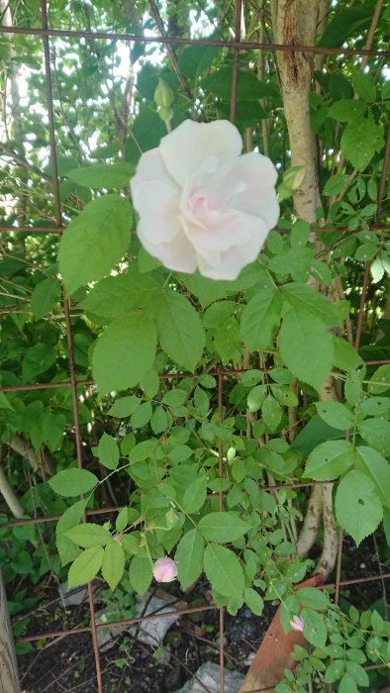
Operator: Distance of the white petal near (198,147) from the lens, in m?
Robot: about 0.388 metres
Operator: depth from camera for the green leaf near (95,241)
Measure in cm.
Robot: about 40.8 centimetres
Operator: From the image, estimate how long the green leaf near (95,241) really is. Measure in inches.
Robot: about 2.2 inches
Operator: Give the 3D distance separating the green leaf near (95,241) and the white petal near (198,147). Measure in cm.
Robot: about 7.2 centimetres
